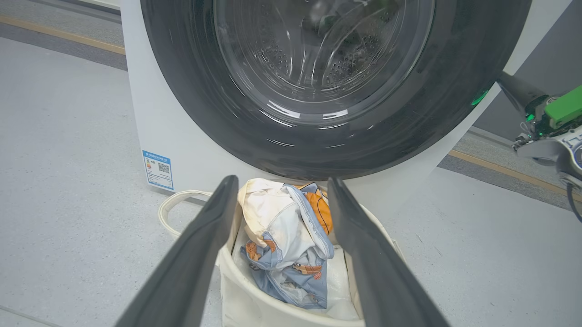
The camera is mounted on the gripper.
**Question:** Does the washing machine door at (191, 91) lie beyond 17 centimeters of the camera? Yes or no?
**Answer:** Yes

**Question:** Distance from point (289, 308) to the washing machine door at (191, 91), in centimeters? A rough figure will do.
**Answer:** Estimated: 35 centimeters.

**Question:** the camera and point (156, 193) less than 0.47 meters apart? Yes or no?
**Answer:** No

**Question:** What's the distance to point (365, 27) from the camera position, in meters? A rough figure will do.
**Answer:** About 0.33 meters.

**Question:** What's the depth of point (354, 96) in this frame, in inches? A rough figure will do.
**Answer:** The camera is 15 inches from point (354, 96).

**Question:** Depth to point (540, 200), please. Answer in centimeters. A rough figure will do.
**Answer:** It's 115 centimeters away.

